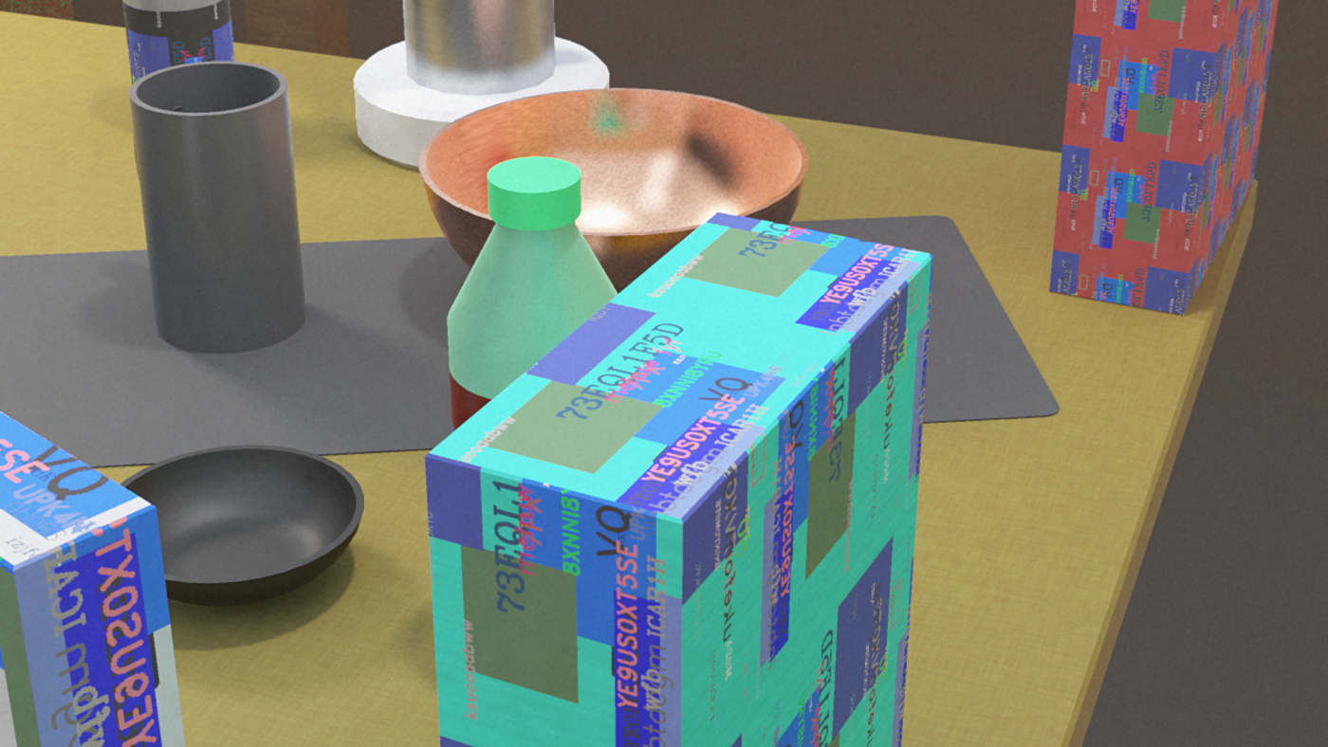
**Question:** Pixel (1142, 54) is how far from the camera?
(A) 0.563 m (B) 0.956 m (C) 0.195 m (D) 0.331 m
**Answer:** (B) 0.956 m

**Question:** Is pixel (233, 101) further back in the scene than the bowl located at (248, 520)?
(A) No (B) Yes
**Answer:** (B) Yes

**Question:** Measure the mug located at (219, 205) to the bowl located at (248, 520), straight line.
(A) 0.088 m (B) 0.163 m
**Answer:** (B) 0.163 m

